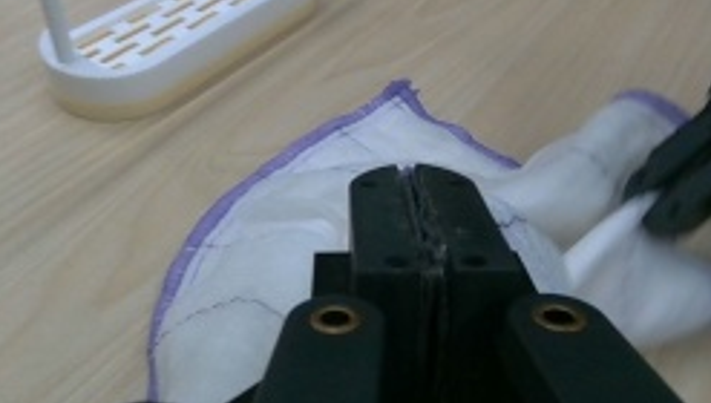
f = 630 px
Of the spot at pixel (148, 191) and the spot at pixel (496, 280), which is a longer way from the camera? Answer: spot at pixel (148, 191)
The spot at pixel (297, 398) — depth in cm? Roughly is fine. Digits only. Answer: 6
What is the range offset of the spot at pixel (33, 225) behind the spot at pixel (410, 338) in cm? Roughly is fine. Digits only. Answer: 16
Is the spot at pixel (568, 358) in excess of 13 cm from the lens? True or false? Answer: false
